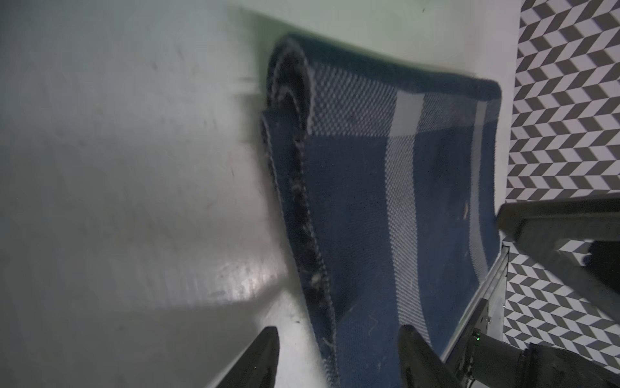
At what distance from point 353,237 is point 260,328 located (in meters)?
0.059

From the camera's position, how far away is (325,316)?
0.346ft

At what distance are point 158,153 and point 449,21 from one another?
0.816ft

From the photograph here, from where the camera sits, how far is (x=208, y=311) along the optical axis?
0.085 metres

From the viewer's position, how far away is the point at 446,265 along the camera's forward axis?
183mm

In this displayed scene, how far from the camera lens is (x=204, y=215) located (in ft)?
0.262

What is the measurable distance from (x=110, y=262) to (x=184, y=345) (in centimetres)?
3.9

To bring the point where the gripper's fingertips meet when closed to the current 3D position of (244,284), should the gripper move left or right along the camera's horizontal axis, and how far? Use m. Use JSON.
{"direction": "left", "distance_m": 0.031}

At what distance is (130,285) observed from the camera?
0.223ft

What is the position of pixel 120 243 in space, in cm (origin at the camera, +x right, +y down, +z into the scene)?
(-5.9, 1.3, 6.5)

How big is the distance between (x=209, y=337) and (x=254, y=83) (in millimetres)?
96

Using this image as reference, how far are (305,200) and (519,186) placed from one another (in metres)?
0.599

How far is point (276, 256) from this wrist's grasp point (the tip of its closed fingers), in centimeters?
3.2

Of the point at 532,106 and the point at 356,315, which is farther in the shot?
the point at 532,106

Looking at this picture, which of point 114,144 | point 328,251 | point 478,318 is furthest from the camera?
point 478,318

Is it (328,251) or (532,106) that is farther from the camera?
(532,106)

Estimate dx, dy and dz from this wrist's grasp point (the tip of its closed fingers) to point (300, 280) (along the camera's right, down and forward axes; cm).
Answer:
(-0.8, -1.3, 0.9)

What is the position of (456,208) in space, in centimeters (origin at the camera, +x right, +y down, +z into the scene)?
(11.9, 0.9, 18.4)

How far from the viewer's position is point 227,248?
87mm

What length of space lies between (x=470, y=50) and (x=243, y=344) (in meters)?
0.326

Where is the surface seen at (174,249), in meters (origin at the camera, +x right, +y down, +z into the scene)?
(-0.049, 0.017, 0.075)

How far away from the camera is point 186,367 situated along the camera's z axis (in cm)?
8.1

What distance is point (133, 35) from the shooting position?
0.061m

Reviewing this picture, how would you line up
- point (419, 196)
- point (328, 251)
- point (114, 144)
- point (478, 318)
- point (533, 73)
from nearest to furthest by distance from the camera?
point (114, 144), point (328, 251), point (419, 196), point (478, 318), point (533, 73)

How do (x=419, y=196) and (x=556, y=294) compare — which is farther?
(x=556, y=294)

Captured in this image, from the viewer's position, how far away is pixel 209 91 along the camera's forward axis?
0.075 m

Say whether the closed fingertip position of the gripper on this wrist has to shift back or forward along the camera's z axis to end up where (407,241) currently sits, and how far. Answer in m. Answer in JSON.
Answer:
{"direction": "forward", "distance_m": 0.043}
